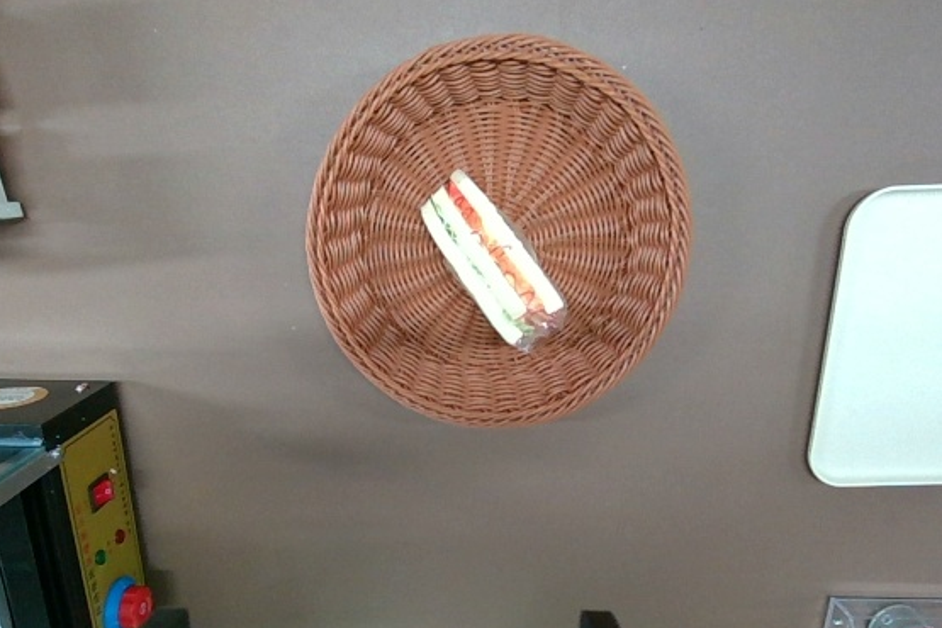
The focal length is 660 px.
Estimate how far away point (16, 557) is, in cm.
51.9
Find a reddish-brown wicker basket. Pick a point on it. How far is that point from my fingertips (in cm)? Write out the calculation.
Where the fingertips would meet: pixel (390, 620), depth: about 16.3 cm
Reddish-brown wicker basket: pixel (382, 182), depth: about 53.2 cm
Forward = object depth - fingertip depth = 53.2 - 16.3 = 36.9 cm
Right of the fingertips: about -3.4 cm
Down from the fingertips: about -23.6 cm
Total distance = sqrt(forward^2 + right^2 + down^2) = sqrt(36.9^2 + (-3.4)^2 + (-23.6)^2) = 43.9 cm
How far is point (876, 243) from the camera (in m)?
0.544
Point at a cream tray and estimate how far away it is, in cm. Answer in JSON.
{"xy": [902, 333], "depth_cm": 56.9}
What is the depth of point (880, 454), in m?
0.605
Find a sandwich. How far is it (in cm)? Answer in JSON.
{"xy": [496, 258], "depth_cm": 46.7}
